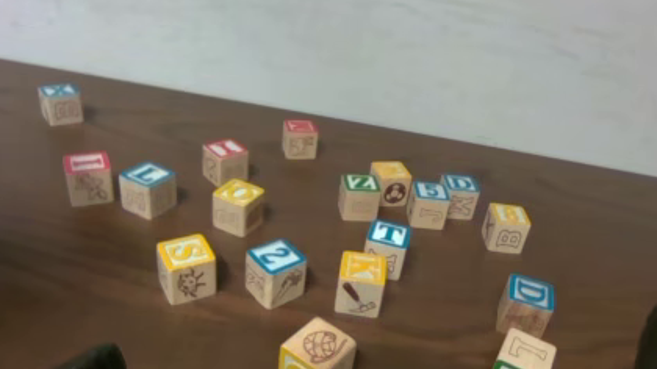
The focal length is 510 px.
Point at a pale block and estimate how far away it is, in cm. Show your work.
Pixel: (276, 260)
Edge pixels: (276, 241), (276, 307)
Size in the image = 307 - 241 = 66 px
Actual size ≈ 4.3 cm
Distance from the camera = focal length * actual size / size in the image = 510 * 4.3 / 66 = 33.2 cm
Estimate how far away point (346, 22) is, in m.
0.562
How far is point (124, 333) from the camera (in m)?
0.298
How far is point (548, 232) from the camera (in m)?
0.478
